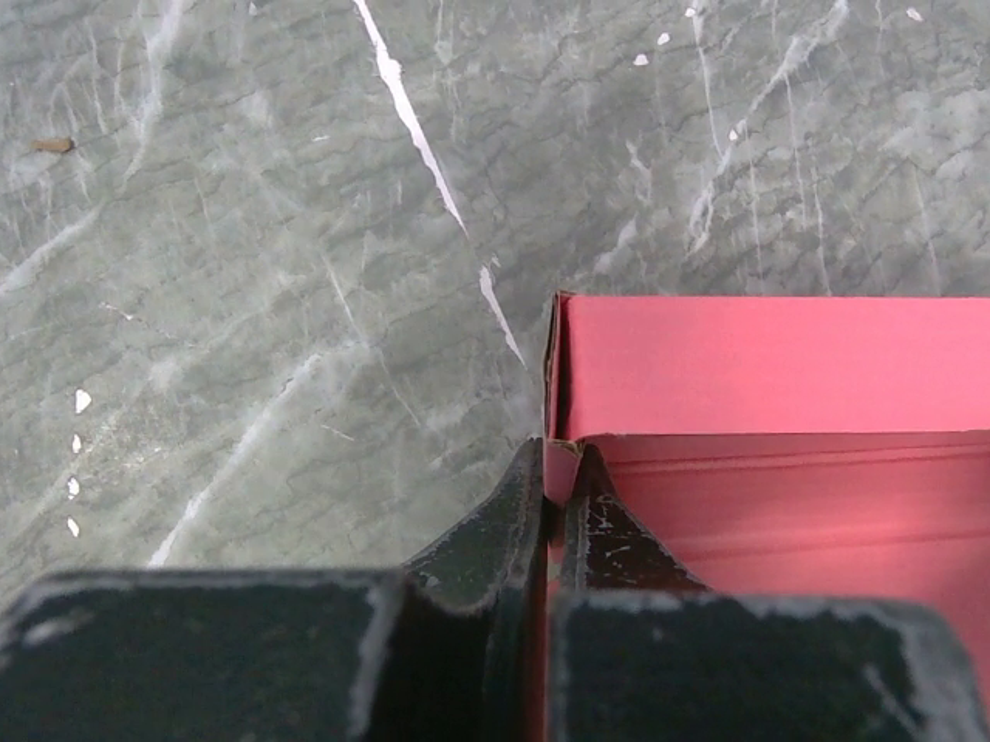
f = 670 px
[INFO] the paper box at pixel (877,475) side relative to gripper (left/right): right
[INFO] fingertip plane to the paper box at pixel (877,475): 1.3 centimetres
